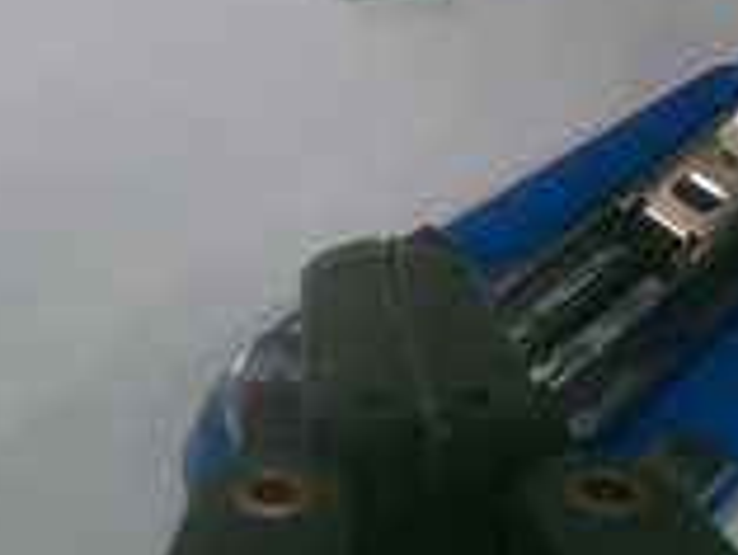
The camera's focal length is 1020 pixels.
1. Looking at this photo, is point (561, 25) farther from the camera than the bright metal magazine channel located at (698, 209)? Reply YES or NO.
YES.
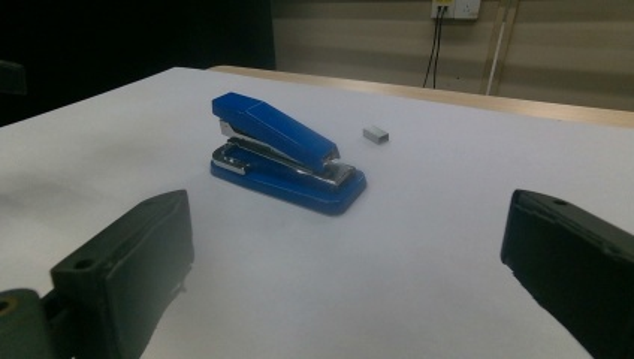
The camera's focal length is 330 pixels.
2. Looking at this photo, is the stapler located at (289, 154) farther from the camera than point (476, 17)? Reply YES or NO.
NO.
